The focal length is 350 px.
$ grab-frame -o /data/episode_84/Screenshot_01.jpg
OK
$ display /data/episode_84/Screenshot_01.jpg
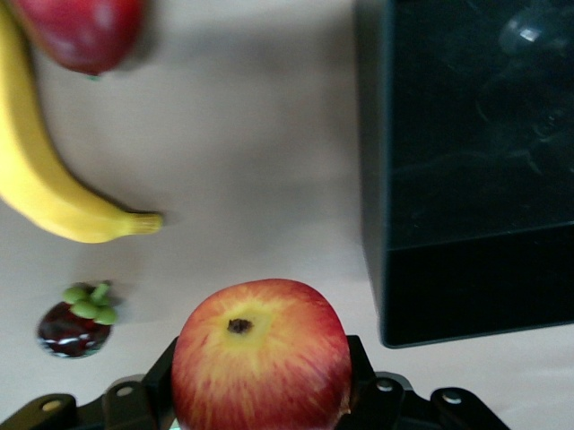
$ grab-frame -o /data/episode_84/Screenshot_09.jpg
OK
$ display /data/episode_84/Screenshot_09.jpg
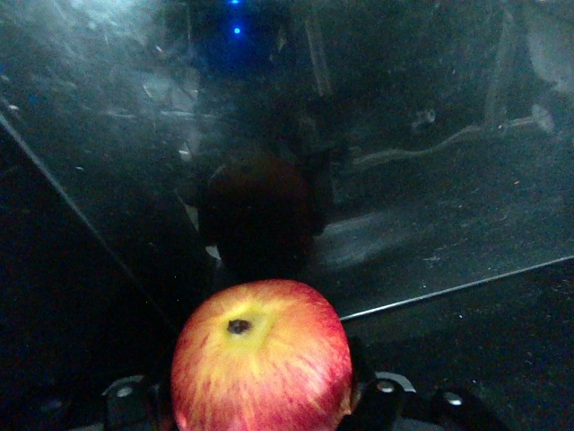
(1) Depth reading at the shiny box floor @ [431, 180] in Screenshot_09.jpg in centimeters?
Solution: around 15.8 cm
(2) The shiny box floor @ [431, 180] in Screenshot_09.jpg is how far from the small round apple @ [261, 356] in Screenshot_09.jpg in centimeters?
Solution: around 10.7 cm
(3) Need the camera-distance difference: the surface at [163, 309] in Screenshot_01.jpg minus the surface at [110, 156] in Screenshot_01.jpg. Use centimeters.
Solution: around 10.1 cm
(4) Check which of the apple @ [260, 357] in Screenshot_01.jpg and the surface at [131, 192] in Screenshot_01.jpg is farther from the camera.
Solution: the surface at [131, 192] in Screenshot_01.jpg
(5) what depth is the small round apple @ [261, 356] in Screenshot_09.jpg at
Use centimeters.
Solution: around 11.2 cm
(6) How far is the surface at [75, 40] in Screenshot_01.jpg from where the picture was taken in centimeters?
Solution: around 17.7 cm
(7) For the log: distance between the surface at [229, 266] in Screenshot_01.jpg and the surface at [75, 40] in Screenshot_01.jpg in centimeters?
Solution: around 21.8 cm
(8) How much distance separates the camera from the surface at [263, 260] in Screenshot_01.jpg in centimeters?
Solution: around 33.6 cm
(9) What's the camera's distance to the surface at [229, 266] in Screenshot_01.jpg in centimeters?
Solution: around 33.8 cm
